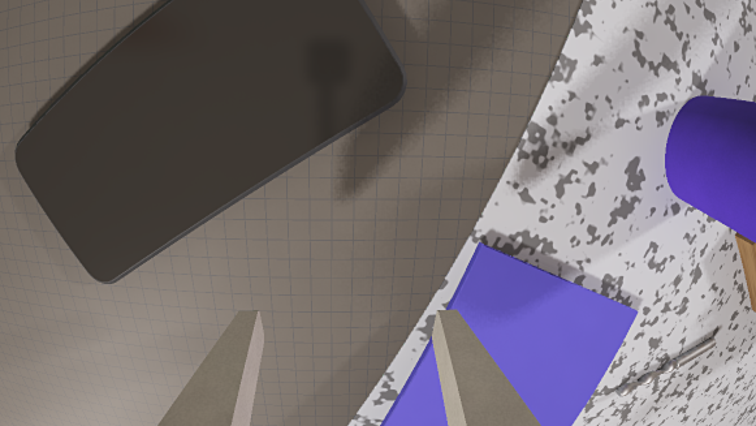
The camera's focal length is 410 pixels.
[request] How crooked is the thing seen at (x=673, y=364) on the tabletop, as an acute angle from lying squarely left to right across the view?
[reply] approx. 11°
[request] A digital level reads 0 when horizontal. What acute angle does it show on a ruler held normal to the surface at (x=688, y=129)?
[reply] approx. 3°
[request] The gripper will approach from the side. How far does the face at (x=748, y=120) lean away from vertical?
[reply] approx. 1°
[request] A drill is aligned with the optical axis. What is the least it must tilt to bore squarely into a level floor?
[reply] approx. 21°
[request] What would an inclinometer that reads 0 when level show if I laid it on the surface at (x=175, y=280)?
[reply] approx. 0°
